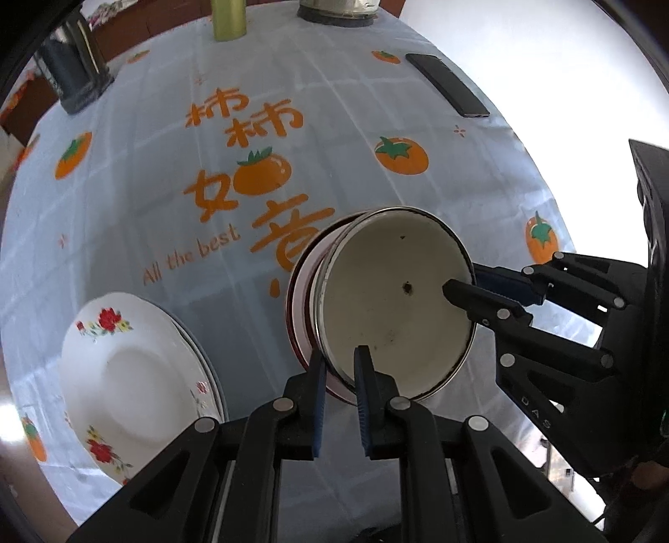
Query: Please determine whether the spot at (459,183) is closer to the camera than the cream enamel bowl seen at (393,301). Answer yes or no.
Result: No.
Query: In this picture, how far from the camera is the spot at (343,207)?
Result: 22.5 centimetres.
Query: how far away is the black phone seen at (447,85) from the cream enamel bowl seen at (393,301)
Result: 37.5 centimetres.
Query: What's the camera's distance to the black phone seen at (447,85)?
Result: 28.4 centimetres.
